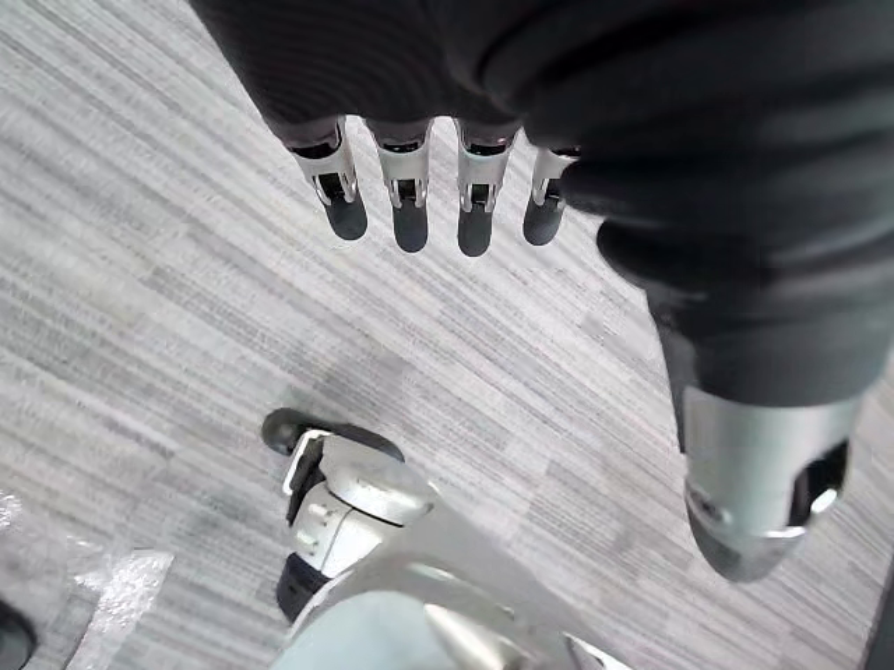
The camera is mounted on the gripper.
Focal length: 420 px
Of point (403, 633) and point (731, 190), point (403, 633) is lower.
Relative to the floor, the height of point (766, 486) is fifty-six centimetres.
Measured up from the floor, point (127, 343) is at zero centimetres.
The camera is sixty-two centimetres above the floor.
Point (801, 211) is fifty-nine centimetres above the floor.
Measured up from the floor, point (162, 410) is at zero centimetres.
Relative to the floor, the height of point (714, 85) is fifty-nine centimetres.
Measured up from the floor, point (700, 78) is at fifty-nine centimetres.
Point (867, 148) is fifty-nine centimetres above the floor.
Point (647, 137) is fifty-eight centimetres above the floor.
